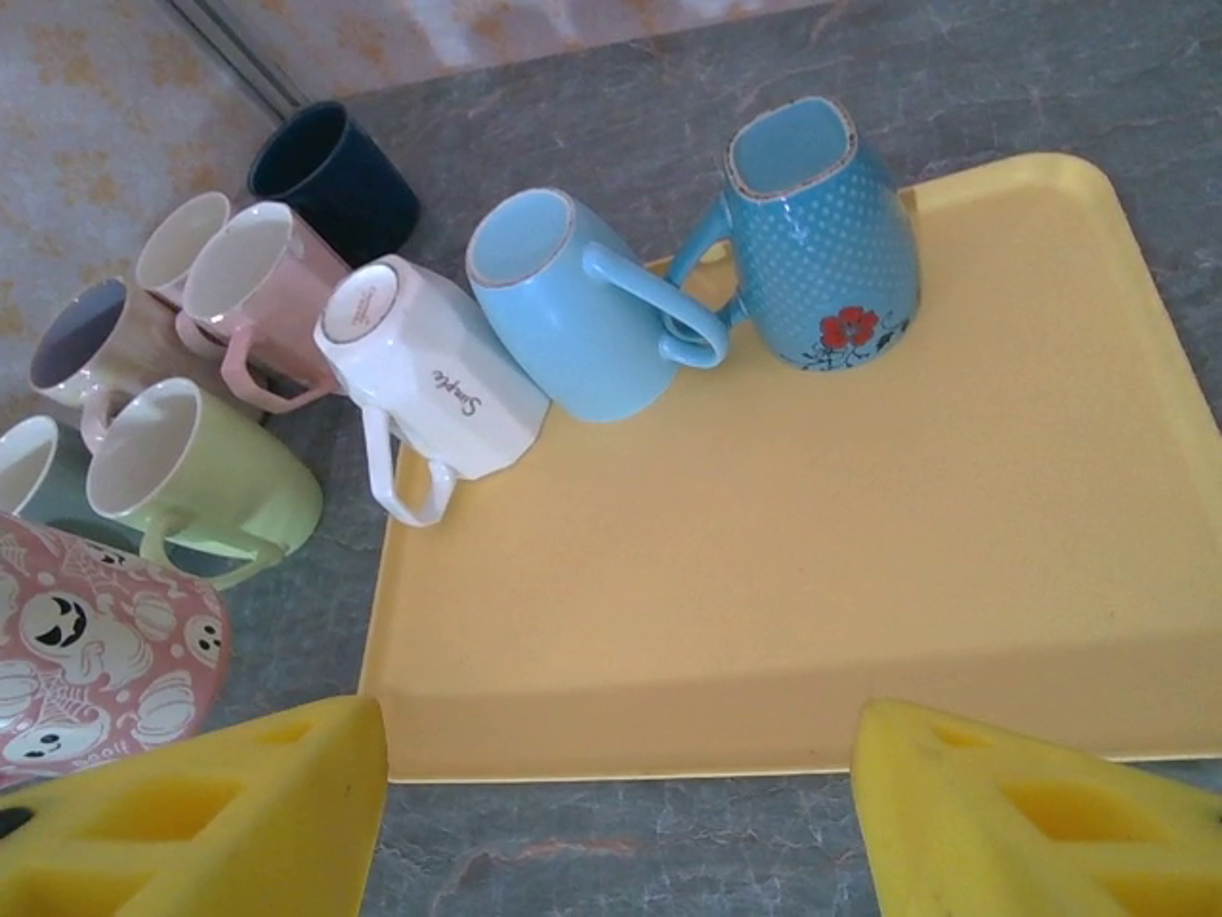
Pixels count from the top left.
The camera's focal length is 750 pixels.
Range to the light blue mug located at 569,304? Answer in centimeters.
The camera is 33.1 cm from the light blue mug located at 569,304.
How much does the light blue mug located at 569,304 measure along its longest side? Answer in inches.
Probably 4.8 in.
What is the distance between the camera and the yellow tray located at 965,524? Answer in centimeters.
The yellow tray located at 965,524 sits about 30.0 cm away.
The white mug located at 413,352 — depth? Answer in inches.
I'd estimate 13.4 in.
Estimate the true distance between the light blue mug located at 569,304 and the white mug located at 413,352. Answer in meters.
I'd say 0.075 m.
